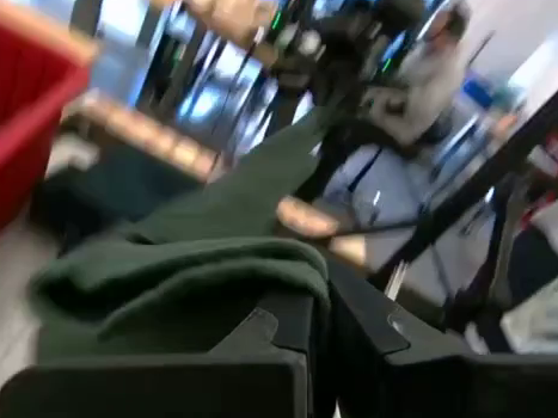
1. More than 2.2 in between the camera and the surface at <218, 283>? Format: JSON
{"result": true}
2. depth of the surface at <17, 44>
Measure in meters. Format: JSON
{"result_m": 0.494}
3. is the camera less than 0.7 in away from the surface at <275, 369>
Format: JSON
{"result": false}
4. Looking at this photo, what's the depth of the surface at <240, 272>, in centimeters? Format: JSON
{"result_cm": 8.8}
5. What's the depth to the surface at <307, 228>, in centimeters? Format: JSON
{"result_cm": 96.4}
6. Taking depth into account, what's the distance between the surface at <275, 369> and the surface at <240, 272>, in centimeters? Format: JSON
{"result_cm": 5.4}
